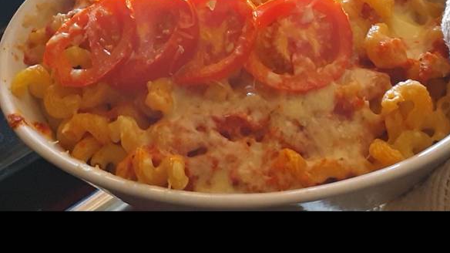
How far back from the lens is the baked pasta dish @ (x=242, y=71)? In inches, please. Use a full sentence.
The z-distance from the camera to the baked pasta dish @ (x=242, y=71) is 21.5 in.
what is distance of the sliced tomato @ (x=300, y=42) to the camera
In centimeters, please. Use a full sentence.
The camera is separated from the sliced tomato @ (x=300, y=42) by 54.4 cm.
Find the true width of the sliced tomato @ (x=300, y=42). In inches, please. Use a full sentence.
Side to side, the width of the sliced tomato @ (x=300, y=42) is about 2.4 in.
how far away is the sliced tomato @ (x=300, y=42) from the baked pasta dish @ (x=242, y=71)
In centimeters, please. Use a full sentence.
From the baked pasta dish @ (x=242, y=71) to the sliced tomato @ (x=300, y=42) it is 3.5 cm.
